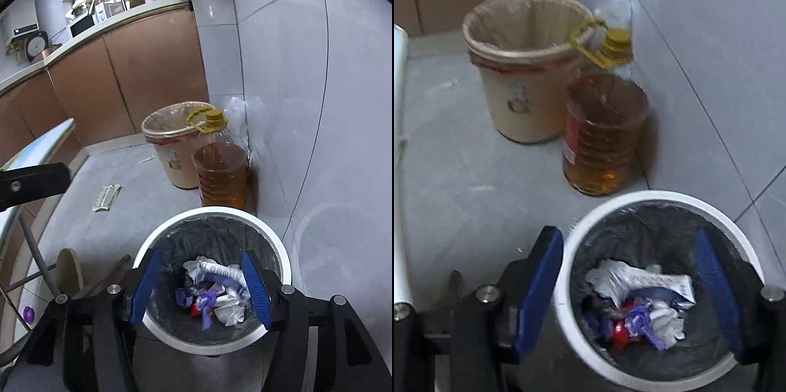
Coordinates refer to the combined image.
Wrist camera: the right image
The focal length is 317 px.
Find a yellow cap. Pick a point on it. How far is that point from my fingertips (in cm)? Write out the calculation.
Where the fingertips would meet: at (629, 232), depth ≈ 13.1 cm
Yellow cap: at (618, 43), depth ≈ 45.6 cm
Ahead = object depth - fingertip depth = 45.6 - 13.1 = 32.5 cm
Right of the fingertips ≈ -1.7 cm
Down from the fingertips ≈ -19.4 cm
Straight-line distance = √(ahead² + right² + down²) = √(32.5² + (-1.7)² + (-19.4)²) = 37.9 cm
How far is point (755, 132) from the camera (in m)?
0.356
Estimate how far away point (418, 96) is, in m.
0.756
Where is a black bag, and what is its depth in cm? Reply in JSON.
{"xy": [690, 348], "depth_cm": 38.1}
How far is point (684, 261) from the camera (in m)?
0.460
